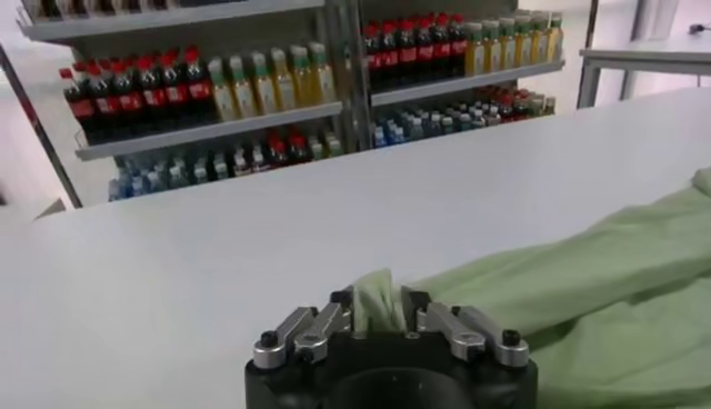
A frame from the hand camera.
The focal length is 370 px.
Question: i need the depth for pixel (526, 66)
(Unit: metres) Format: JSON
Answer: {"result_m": 1.51}

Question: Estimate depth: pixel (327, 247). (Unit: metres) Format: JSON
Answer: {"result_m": 0.36}

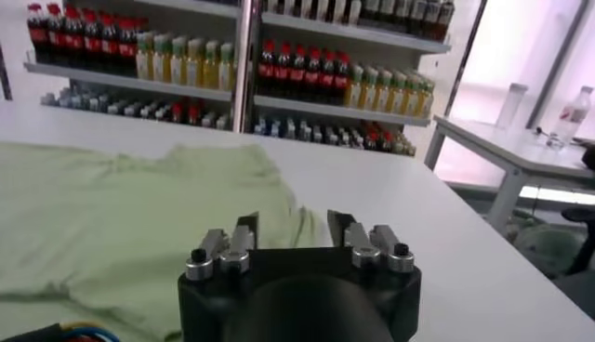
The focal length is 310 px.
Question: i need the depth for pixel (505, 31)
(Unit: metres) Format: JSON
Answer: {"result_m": 1.95}

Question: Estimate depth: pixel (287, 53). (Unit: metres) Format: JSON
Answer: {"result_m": 1.42}

